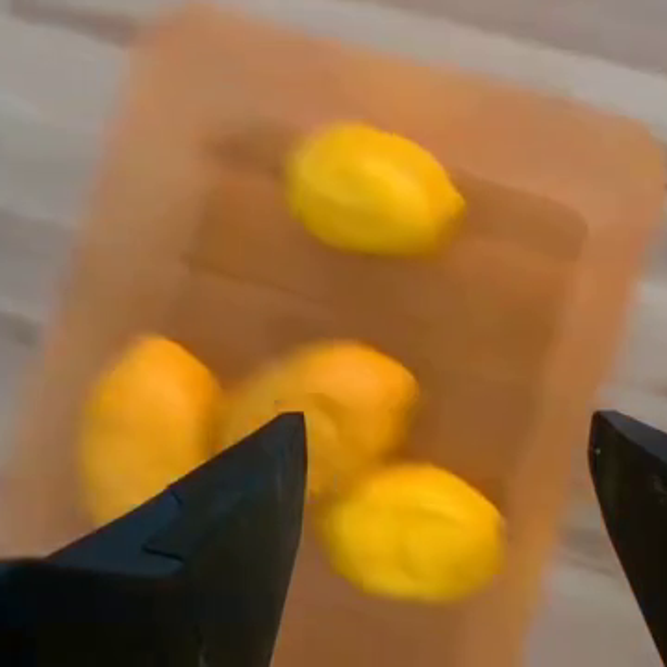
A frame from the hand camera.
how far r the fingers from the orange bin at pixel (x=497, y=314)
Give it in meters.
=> 0.155 meters
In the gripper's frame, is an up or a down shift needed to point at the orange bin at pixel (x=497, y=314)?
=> down
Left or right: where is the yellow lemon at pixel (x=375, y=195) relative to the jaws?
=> left
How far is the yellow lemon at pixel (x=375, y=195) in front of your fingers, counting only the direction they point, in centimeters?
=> 12.8 centimeters
